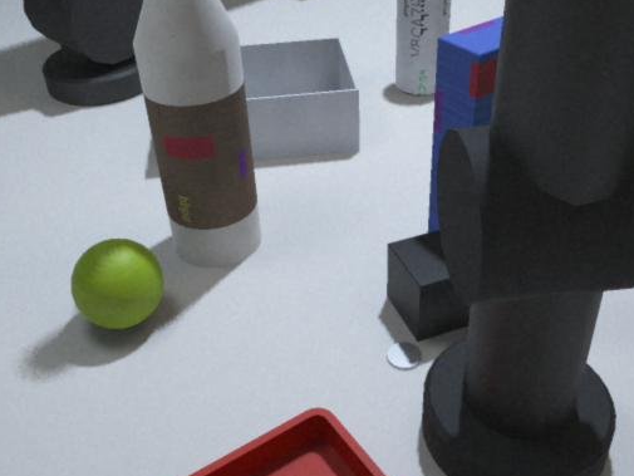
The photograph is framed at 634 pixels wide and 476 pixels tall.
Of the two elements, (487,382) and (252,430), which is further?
(252,430)

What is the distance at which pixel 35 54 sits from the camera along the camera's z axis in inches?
38.91

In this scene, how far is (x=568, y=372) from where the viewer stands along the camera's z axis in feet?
1.256

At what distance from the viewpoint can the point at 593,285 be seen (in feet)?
1.097

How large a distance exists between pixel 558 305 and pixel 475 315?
54 mm

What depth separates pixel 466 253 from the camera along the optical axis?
341 millimetres

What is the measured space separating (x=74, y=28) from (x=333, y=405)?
533 mm

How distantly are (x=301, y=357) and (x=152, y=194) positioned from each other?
26.4 centimetres

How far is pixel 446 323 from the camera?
52.3 cm

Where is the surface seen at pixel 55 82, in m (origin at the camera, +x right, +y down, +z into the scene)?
(-0.306, -0.183, 0.843)

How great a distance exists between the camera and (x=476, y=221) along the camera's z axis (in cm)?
31.7

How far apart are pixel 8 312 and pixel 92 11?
37.9 cm

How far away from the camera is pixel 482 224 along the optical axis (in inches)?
12.21

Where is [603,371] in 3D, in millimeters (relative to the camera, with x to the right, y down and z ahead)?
(196, 91, 495)

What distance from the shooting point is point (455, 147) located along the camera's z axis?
34.2 cm

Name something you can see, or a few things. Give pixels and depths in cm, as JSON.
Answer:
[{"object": "jar", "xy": [421, 21], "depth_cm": 77.4}, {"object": "ball", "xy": [117, 283], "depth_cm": 50.9}, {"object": "block", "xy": [423, 286], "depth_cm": 49.3}]
